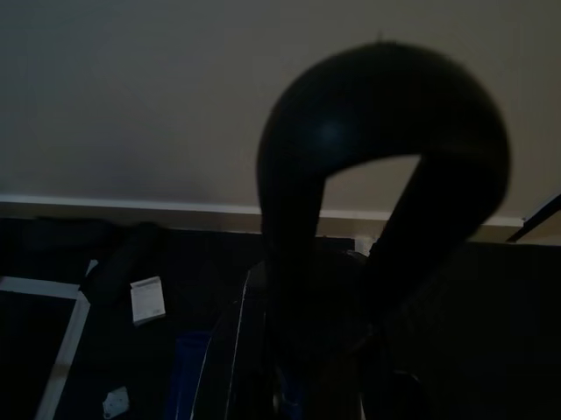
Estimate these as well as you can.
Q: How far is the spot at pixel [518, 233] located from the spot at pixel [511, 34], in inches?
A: 19.4
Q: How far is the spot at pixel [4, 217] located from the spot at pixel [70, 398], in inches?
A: 17.7
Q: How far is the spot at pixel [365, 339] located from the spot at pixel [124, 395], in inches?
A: 27.9
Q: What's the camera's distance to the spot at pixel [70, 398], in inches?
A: 24.8
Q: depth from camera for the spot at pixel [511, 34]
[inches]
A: 14.4
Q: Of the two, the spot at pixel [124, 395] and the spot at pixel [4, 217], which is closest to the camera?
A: spot at pixel [124, 395]
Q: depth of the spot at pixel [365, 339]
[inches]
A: 2.6
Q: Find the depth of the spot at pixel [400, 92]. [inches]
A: 1.4
